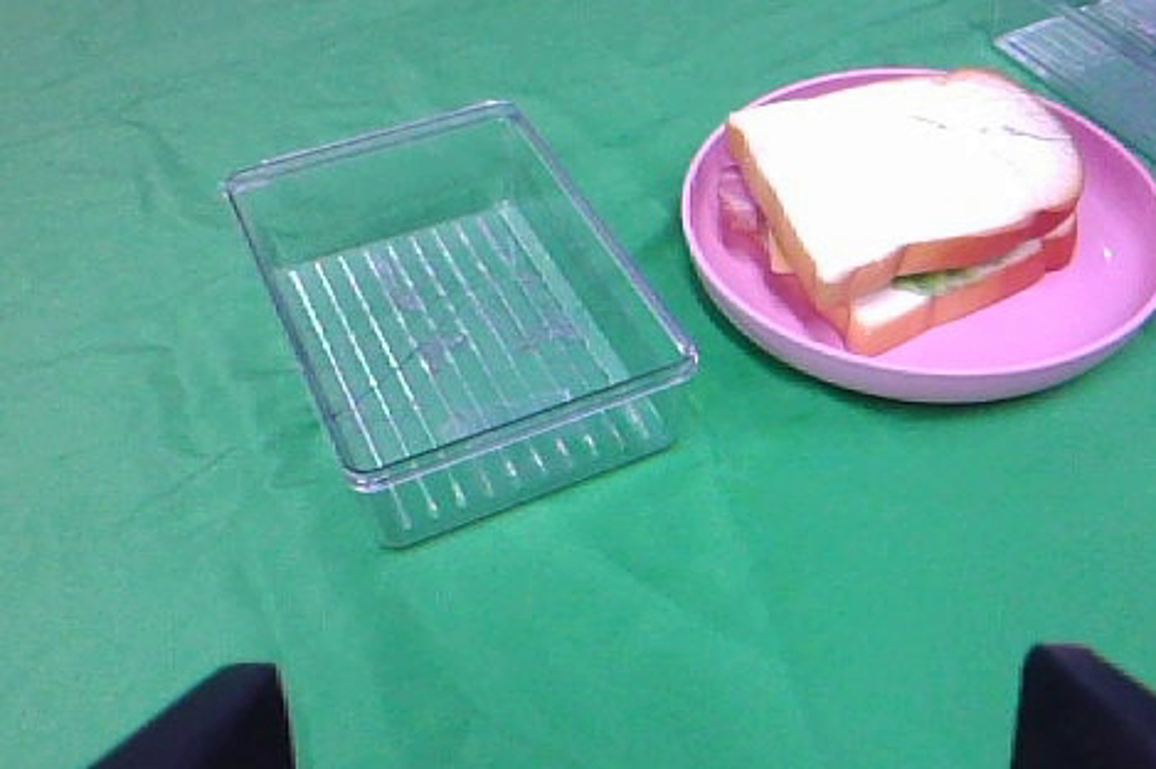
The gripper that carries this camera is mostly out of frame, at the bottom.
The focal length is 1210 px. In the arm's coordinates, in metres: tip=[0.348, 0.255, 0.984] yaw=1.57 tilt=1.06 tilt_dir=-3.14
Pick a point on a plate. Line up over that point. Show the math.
Plate: at (1036, 338)
Going straight down, the gripper lands: below the image
Gap right in the image ~ 0.169 m
Gap up in the image ~ 0.302 m
Image right, in the arm's axes = (cos(yaw), sin(yaw)) = (cos(1.57), sin(1.57)) = (0.001, 1.000)
Image up, in the arm's axes = (-sin(yaw), cos(yaw)) = (-1.000, 0.001)
Move = gap right * image right + gap up * image up = 0.169 * (0.001, 1.000) + 0.302 * (-1.000, 0.001) = (-0.302, 0.169) m
Goal = tip + move = (0.348, 0.255) + (-0.302, 0.169) = (0.046, 0.424) m
Length of the move = sqrt((-0.302)**2 + 0.169**2) = 0.346 m
Already lined up (within 0.02 m)? 0.346 >= 0.02, so no
